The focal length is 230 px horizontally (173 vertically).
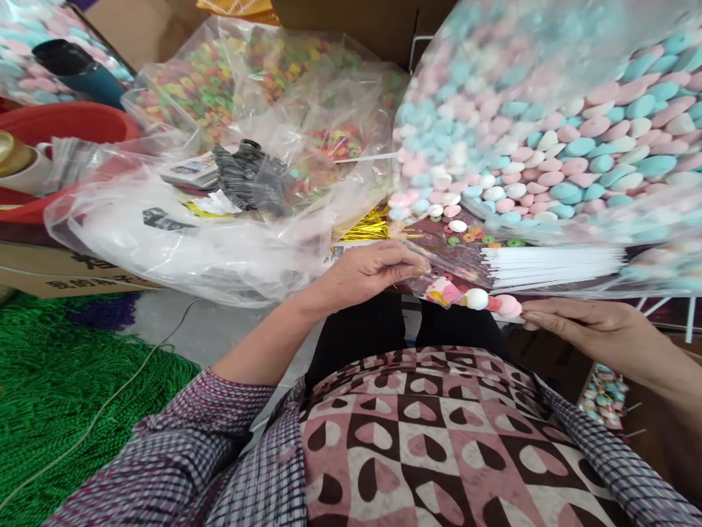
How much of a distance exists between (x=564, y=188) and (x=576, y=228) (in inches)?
2.71

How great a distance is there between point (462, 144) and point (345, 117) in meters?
0.160

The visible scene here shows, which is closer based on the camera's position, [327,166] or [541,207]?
[541,207]

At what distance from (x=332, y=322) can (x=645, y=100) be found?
1.788ft

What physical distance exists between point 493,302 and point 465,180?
22.4cm

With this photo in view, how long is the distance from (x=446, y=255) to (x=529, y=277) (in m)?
0.115

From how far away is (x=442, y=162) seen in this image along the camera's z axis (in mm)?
311

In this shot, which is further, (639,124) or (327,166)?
(327,166)

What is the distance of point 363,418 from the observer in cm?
18.6

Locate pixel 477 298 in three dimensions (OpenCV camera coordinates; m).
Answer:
(0.129, 0.046, 0.220)

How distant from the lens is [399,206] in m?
0.339

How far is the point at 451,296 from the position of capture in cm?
21.8

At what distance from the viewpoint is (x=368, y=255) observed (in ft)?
0.692

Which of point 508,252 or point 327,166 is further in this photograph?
point 327,166

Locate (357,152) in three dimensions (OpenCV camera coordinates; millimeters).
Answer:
(12, -227, 355)

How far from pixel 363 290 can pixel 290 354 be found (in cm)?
13.1

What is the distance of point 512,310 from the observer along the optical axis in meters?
0.214

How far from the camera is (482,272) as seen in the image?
299mm

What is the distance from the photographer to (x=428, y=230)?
34.2 centimetres

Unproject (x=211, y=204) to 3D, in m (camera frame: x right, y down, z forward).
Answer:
(-0.179, -0.101, 0.315)

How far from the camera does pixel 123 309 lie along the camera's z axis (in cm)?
106.4
